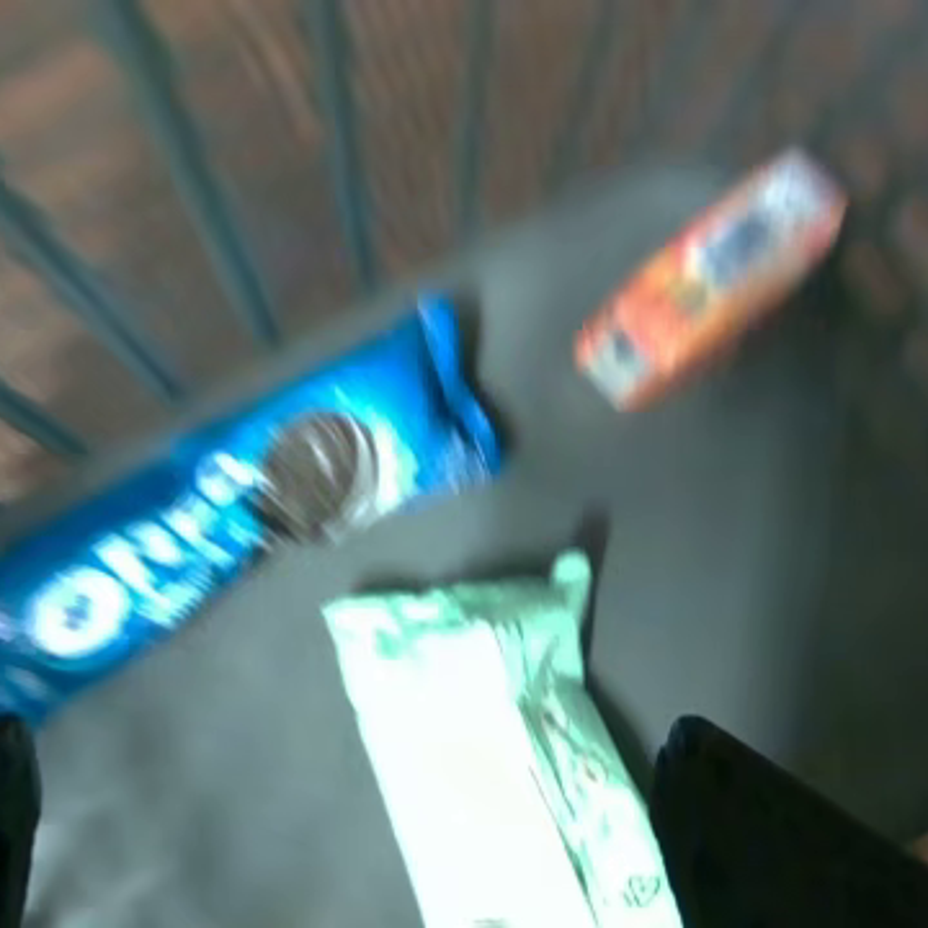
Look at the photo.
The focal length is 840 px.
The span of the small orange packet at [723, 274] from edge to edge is 3 cm.
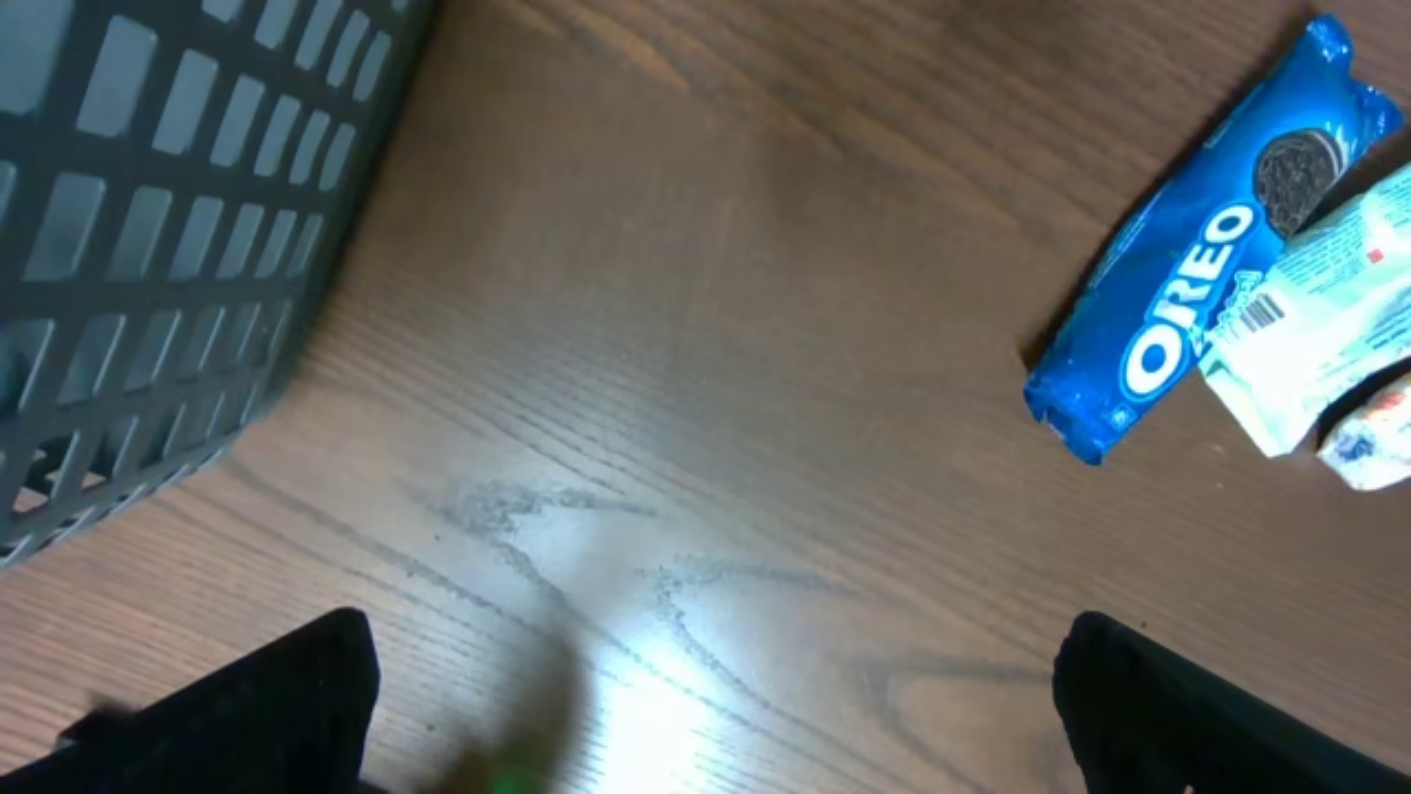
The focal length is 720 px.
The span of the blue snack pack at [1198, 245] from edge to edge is 5 cm.
